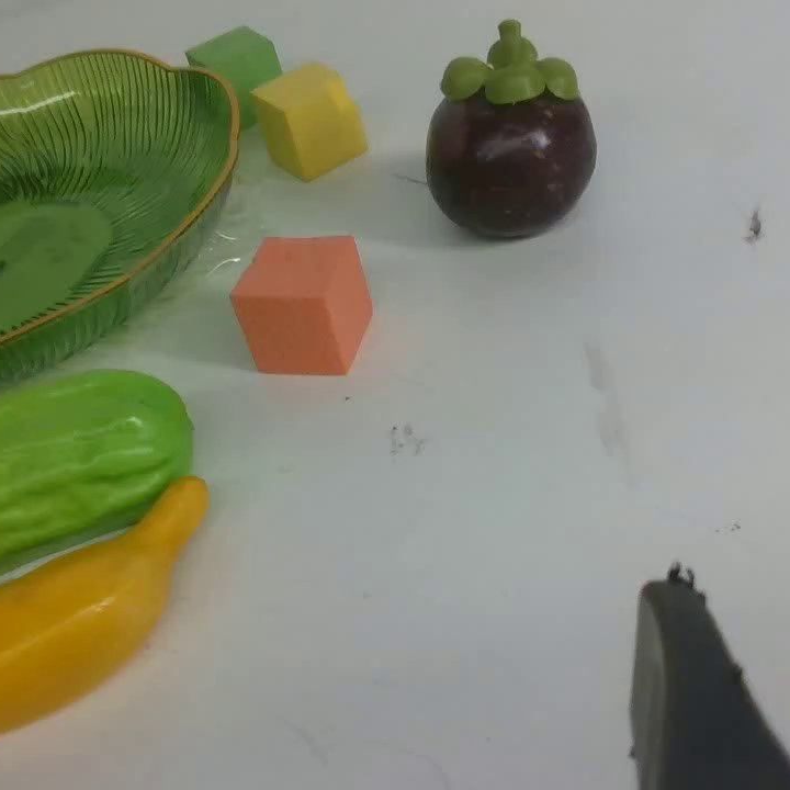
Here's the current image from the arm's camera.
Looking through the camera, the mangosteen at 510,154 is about 35.3 centimeters away.
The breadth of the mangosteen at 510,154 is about 6.6 centimeters.
